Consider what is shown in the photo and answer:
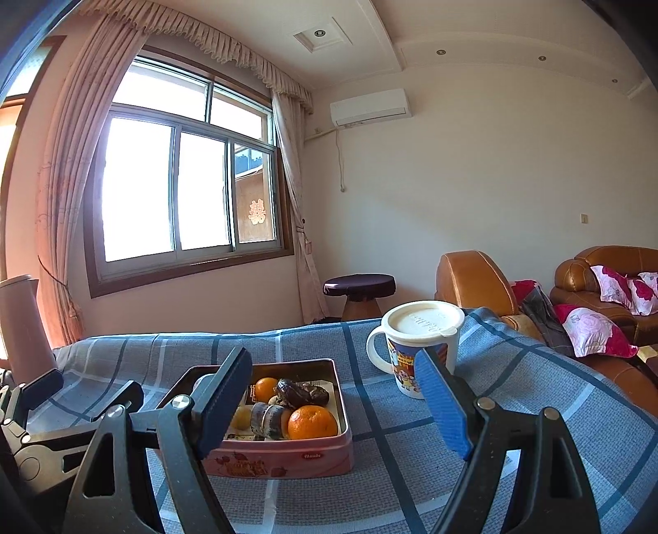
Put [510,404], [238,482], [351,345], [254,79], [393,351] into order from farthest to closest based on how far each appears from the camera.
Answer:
[254,79]
[351,345]
[393,351]
[510,404]
[238,482]

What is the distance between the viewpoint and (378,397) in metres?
0.29

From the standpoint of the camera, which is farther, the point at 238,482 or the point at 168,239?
the point at 168,239

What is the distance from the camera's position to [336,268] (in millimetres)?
2623

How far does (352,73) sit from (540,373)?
3.02 meters

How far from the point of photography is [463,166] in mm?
1944

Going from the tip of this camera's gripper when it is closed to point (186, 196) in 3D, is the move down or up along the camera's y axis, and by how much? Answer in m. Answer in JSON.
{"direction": "up", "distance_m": 0.619}

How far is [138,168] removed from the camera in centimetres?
106.1

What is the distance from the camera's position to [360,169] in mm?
2341

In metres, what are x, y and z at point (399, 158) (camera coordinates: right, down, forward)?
(0.656, -1.205, 2.173)

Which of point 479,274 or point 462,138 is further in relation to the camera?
point 462,138

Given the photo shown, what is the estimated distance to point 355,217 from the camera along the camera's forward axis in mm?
2461

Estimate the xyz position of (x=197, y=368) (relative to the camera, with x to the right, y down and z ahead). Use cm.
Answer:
(-18.4, 11.7, 29.8)

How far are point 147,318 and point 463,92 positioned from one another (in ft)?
10.57

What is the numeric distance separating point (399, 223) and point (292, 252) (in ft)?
3.48

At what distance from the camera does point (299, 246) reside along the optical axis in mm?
2420

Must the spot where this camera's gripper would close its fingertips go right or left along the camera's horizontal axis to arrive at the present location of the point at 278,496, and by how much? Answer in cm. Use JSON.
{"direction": "left", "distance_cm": 4.5}

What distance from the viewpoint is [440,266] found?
1496 millimetres

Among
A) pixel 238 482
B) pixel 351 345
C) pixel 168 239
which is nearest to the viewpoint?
pixel 238 482

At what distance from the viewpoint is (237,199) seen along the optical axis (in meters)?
1.85

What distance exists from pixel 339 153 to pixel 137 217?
2.01 m

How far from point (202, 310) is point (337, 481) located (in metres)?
1.55

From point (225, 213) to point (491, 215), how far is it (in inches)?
90.33

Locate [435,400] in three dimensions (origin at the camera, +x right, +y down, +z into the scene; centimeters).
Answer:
(4.5, 5.1, 9.4)

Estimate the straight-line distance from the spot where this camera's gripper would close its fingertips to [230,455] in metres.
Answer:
0.14

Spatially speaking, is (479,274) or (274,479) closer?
(274,479)

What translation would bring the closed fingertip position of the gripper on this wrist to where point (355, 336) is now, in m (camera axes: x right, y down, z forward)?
(0.034, 0.044, 0.244)
